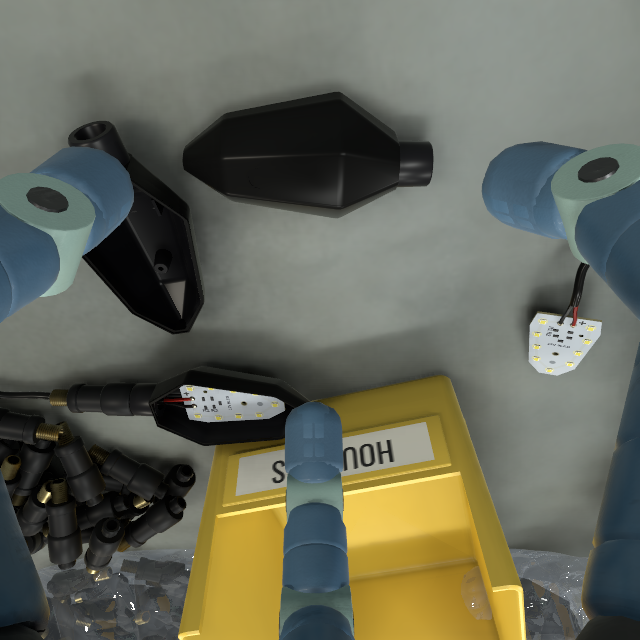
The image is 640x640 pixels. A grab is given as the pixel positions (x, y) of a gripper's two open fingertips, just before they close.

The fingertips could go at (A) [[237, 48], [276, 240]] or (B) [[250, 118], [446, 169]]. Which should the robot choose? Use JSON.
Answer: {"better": "A", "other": "finger_hits_object"}

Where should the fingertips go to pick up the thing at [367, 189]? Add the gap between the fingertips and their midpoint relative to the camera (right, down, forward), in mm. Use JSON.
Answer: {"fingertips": [[293, 50], [316, 236]], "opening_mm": 78, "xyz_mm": [-6, -68, 217]}

